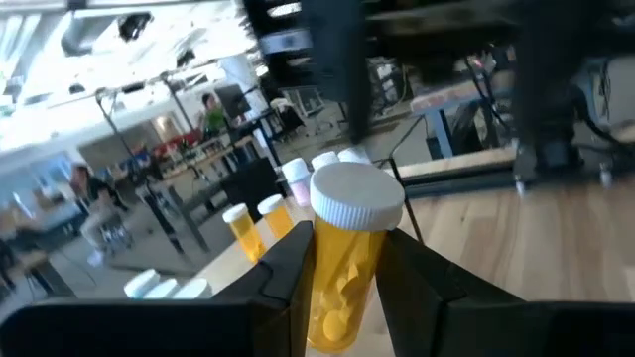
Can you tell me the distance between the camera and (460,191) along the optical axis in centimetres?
61.0

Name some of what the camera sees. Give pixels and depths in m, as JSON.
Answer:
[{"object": "white cap", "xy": [358, 194], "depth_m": 0.088}, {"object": "yellow medicine bottle", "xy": [341, 273], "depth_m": 0.091}]

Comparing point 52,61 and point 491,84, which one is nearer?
point 491,84

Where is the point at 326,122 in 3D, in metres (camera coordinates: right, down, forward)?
(0.127, -1.015, 5.564)

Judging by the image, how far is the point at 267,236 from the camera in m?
0.41

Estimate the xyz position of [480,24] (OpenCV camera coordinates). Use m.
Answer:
(0.062, -0.060, 0.122)

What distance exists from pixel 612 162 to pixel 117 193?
4.35 m

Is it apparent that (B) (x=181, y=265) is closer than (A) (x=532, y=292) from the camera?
No

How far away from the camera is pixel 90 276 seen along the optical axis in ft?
11.44

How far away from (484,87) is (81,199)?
13.782 ft

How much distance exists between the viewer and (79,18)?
3355 millimetres

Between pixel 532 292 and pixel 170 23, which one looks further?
pixel 170 23

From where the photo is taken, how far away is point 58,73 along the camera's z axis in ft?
12.35

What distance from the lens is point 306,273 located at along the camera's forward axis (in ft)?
0.25

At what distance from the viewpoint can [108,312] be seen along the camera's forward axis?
34 millimetres

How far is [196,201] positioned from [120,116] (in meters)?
1.75

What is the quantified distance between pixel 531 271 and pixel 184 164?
3590 mm

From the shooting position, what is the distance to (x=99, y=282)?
3357 millimetres
